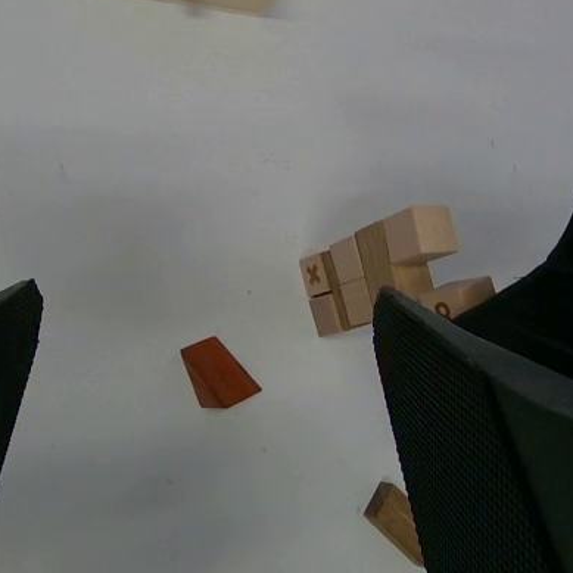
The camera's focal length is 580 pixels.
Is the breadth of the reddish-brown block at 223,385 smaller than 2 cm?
No
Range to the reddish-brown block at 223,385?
Roughly 37.8 cm
